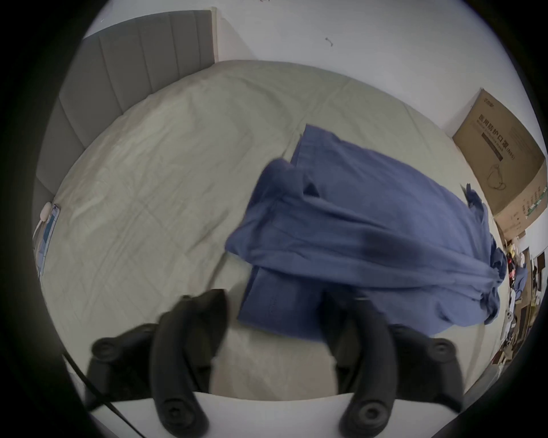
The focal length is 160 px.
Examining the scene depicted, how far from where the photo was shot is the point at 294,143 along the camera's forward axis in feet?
0.626

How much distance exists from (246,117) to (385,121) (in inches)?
12.81

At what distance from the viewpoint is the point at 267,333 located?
9.7 cm

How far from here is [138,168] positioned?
0.536 ft

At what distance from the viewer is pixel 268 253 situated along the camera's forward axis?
0.427ft

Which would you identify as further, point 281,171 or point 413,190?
point 413,190

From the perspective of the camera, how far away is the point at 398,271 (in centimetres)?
13.2

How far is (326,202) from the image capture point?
148 millimetres

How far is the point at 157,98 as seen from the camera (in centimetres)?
29.3

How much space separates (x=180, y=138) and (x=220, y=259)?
189 millimetres

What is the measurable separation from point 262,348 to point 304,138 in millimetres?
231

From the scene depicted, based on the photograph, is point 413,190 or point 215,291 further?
point 413,190

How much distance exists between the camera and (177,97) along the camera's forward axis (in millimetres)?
279

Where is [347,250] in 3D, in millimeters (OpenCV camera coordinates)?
(64, 27, 131)

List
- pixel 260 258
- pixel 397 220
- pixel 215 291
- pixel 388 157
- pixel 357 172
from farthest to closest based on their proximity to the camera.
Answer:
pixel 388 157, pixel 357 172, pixel 397 220, pixel 260 258, pixel 215 291

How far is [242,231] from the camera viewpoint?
129mm

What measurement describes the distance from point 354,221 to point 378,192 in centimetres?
6.4

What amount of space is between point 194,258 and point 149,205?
0.085 metres

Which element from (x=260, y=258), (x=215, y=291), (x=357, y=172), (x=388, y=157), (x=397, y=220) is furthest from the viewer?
(x=388, y=157)

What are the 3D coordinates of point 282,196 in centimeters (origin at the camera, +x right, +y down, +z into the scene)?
(0.8, -2.1, 15.1)

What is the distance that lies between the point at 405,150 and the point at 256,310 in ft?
1.158

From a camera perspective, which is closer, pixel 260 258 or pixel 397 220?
pixel 260 258

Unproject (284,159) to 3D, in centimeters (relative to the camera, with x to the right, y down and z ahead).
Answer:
(1.1, -6.7, 17.2)
